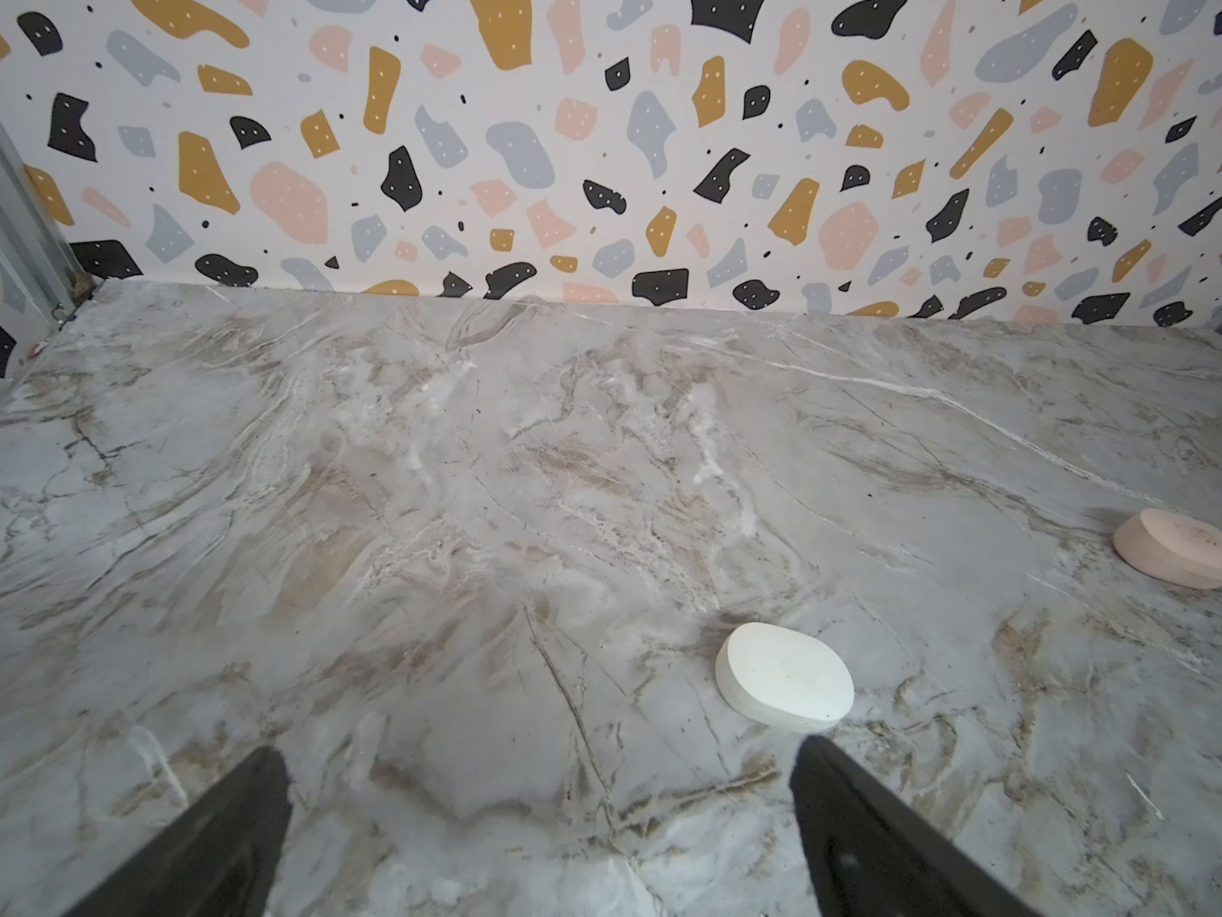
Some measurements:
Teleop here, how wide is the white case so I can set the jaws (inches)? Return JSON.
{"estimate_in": 1.7}

